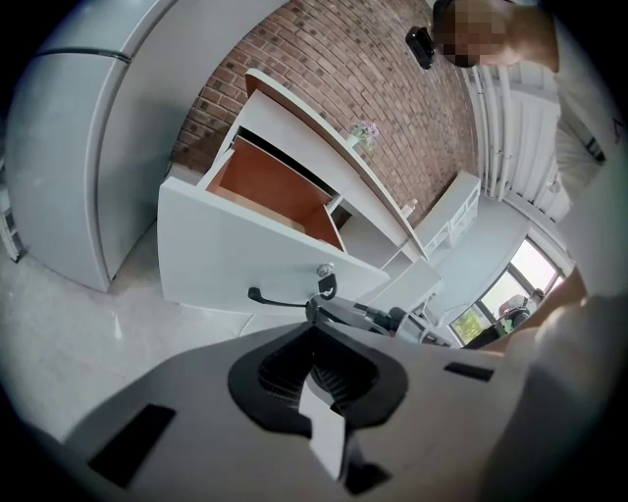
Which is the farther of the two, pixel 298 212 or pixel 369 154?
pixel 369 154

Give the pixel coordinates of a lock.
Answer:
(323, 278)

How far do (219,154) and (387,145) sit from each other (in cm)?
111.2

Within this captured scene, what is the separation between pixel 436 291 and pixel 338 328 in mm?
2191

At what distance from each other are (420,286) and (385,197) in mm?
1374

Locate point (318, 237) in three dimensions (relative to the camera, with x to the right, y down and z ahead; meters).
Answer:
(0.013, -0.038, 0.405)

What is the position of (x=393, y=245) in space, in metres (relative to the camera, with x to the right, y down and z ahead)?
(0.441, -0.032, 0.758)

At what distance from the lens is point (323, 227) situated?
0.40 meters

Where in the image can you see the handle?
(255, 294)

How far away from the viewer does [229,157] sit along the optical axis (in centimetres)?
23.4

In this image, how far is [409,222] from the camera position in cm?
152.5

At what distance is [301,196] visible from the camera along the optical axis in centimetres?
39.5

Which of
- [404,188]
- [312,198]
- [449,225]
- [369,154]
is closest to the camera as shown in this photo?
[312,198]

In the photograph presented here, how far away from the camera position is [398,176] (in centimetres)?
108.1

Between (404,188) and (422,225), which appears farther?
(422,225)

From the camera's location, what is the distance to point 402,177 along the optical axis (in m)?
1.10

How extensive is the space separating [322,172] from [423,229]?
5.396 ft

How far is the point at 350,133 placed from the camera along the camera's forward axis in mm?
625

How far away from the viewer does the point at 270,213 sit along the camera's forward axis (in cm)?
40.0
